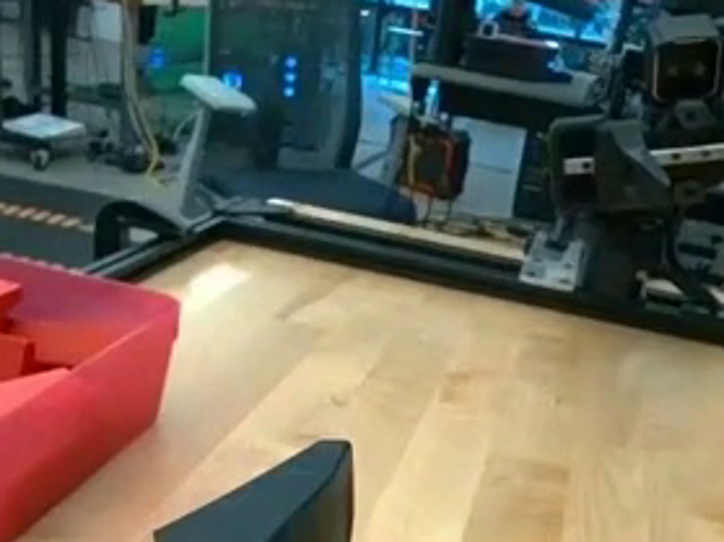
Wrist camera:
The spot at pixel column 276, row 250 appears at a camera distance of 804 millimetres.
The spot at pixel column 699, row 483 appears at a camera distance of 471 millimetres.
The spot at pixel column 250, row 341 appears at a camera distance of 600 millimetres.
